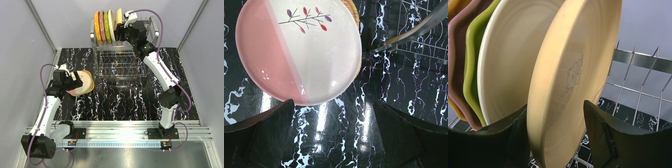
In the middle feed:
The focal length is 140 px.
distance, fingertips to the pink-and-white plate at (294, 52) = 5.0in
